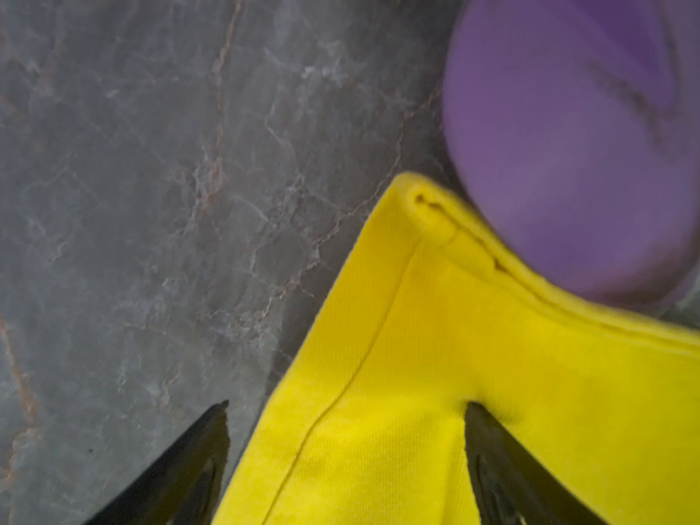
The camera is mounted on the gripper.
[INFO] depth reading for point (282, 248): 9.6 centimeters
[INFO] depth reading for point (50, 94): 8.8 centimeters
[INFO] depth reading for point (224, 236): 9.6 centimeters
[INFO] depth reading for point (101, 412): 12.1 centimeters
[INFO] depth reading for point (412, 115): 8.3 centimeters
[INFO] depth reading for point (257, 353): 10.8 centimeters
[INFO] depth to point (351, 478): 11.5 centimeters
